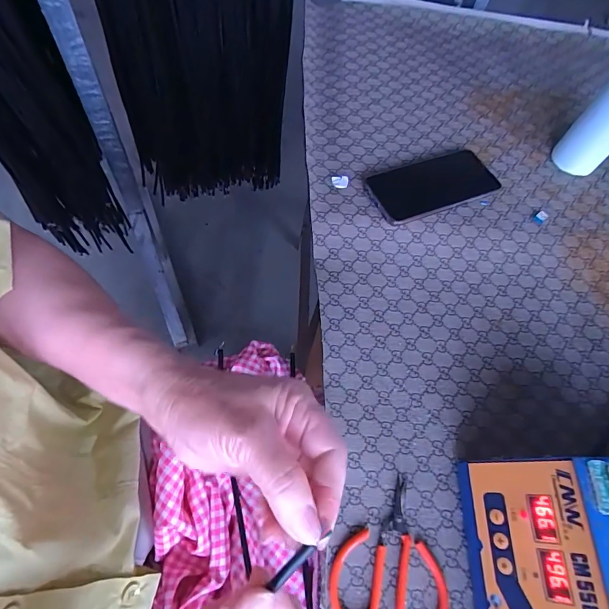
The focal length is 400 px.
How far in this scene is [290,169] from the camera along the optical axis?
1255 mm

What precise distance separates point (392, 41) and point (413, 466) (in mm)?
576

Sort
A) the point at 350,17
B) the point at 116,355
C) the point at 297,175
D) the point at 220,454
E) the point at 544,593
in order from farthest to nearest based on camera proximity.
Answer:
the point at 297,175
the point at 350,17
the point at 544,593
the point at 116,355
the point at 220,454

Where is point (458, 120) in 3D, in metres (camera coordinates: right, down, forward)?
(0.202, -0.242, 0.523)

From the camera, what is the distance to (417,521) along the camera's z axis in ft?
1.079

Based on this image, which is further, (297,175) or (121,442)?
(297,175)

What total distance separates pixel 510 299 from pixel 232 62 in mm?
612

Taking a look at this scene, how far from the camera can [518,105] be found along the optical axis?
21.55 inches

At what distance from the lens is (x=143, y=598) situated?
0.280 meters

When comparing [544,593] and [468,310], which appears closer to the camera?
[544,593]

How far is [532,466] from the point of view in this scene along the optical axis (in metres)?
0.293

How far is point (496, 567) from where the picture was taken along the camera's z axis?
11.39 inches

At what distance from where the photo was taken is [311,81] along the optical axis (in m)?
0.535

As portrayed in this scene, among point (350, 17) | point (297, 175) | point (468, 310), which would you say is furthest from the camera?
point (297, 175)

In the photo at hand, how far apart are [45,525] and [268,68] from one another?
734 millimetres

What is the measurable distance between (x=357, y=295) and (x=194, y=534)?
261 mm

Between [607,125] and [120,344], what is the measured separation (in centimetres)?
53.0

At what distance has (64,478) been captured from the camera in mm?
261

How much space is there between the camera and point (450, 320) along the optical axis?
16.10 inches

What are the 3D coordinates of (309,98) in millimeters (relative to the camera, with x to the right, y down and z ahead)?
(6, -269, 520)

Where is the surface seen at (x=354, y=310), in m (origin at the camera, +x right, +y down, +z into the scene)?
(0.051, 0.006, 0.404)

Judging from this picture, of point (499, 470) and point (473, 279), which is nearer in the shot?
point (499, 470)

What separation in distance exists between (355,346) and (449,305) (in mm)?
113
